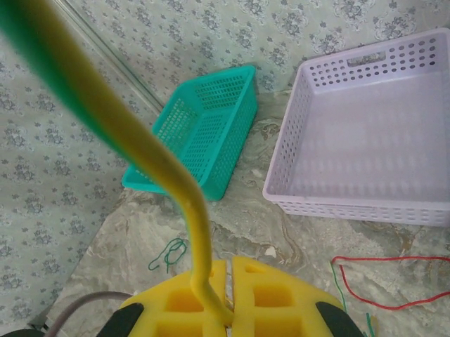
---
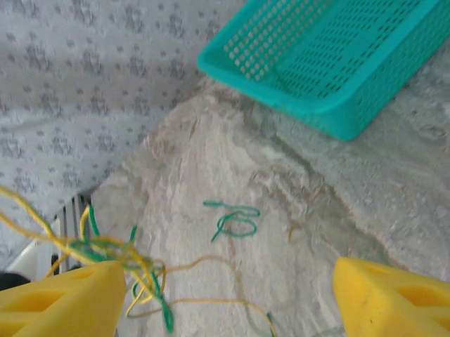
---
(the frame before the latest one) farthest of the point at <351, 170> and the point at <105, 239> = The point at <105, 239>.
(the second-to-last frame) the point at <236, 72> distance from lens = 67 centimeters.
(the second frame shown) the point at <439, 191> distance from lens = 24 centimeters.
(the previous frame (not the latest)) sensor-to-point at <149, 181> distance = 68 centimeters.
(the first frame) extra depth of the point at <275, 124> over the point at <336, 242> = 22 centimeters.
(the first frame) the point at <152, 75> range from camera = 86 centimeters.
